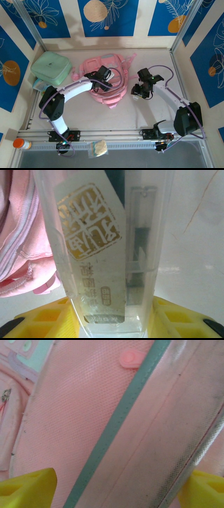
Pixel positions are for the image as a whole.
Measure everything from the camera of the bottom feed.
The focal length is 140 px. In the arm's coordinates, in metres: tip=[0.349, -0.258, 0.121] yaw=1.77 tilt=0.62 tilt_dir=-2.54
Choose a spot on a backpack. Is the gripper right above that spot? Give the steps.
Backpack: at (80, 410)
Where the gripper would land: (118, 471)
Error right in the image ~ -0.033 m
Error up in the image ~ 0.049 m
Image right, in the arm's axes = (cos(yaw), sin(yaw)) = (cos(1.77), sin(1.77)) = (-0.198, 0.980)
Image up, in the arm's axes = (-sin(yaw), cos(yaw)) = (-0.980, -0.198)
Move = error right * image right + error up * image up = -0.033 * (-0.198, 0.980) + 0.049 * (-0.980, -0.198) = (-0.041, -0.042) m
Goal = tip + move = (0.349, -0.258) + (-0.041, -0.042) = (0.308, -0.300) m
Distance to move = sqrt((-0.041)**2 + (-0.042)**2) = 0.059 m
Lined up (within 0.02 m)? 0.059 >= 0.02, so no
